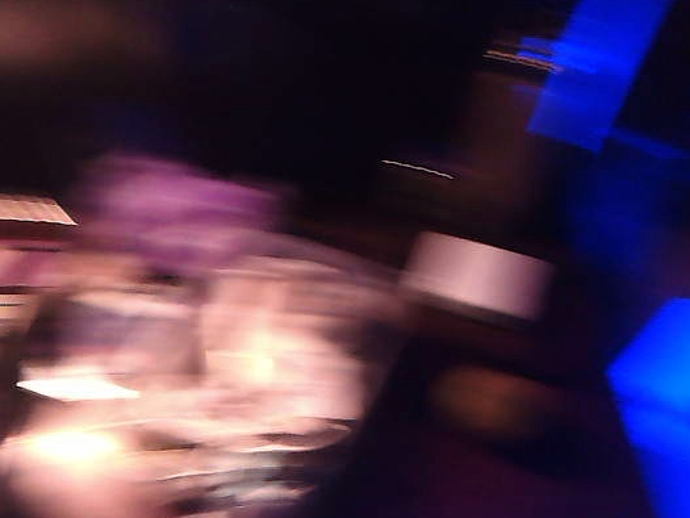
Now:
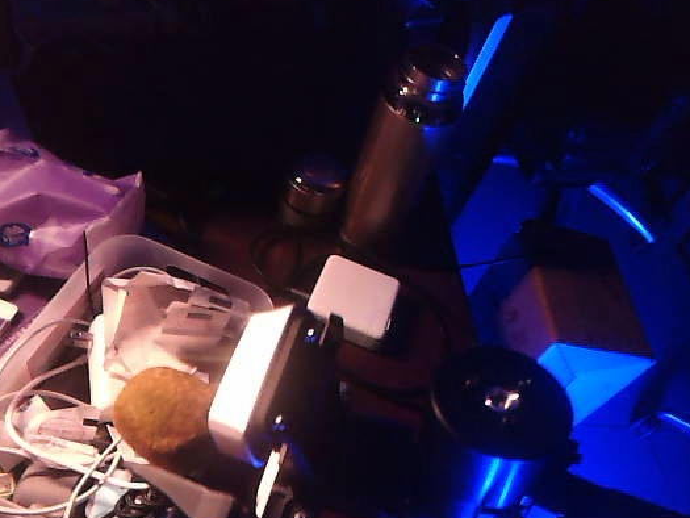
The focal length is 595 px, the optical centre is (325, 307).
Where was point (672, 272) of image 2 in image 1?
out of view
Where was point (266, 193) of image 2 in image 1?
[366, 181]
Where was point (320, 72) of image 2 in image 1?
[411, 59]
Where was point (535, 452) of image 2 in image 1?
moved
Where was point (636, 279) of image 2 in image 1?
out of view
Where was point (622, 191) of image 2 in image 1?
out of view
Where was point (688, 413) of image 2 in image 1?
out of view
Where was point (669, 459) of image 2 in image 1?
out of view
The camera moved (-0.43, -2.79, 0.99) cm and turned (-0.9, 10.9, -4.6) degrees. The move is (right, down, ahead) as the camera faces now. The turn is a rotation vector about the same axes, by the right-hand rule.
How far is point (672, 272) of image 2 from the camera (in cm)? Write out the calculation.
Same point in image 1: out of view, so can't triangulate
Estimated depth ≈ 190.9 cm
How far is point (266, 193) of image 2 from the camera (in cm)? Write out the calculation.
Same point in image 1: (366, 181)
Lens distortion: small
Without the rotation = (366, 181) rotated by (0.9, -10.9, 4.6) degrees = (263, 170)
Parallax in y = 170 − 193 = -23 px
Pixels from centre = 170 − 307 = -137 px
Depth = (focal length × move down − pixels from centre × move ahead) / parallax = (595 × (-2.79) − (-137) × 0.99) / (-23) = (-1660.05 − (-135.63)) / (-23) = -1524.42 / (-23) = 66.3 cm
